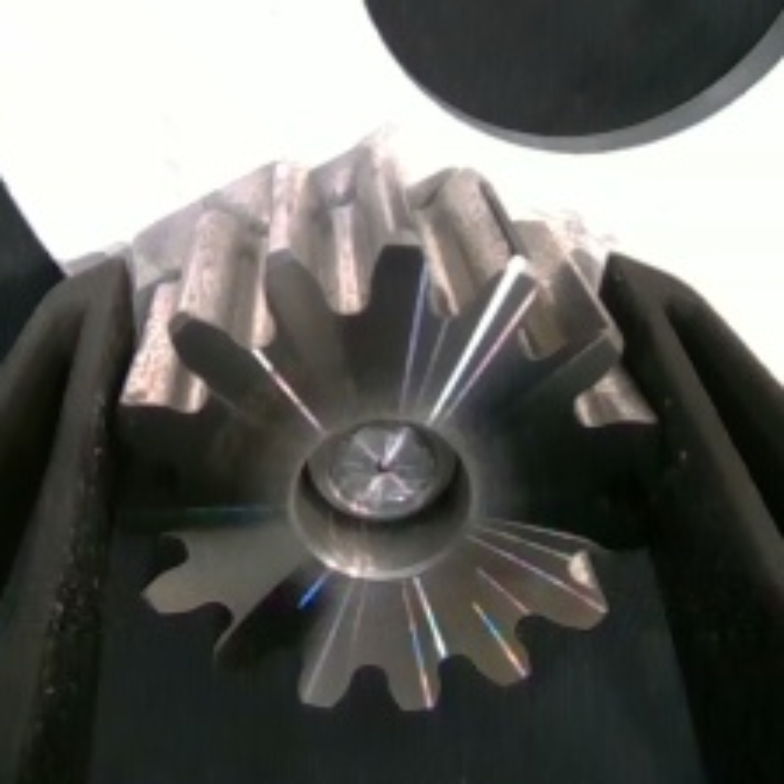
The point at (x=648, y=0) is 0.0 cm above the work surface.
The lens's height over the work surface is 12.8 cm.
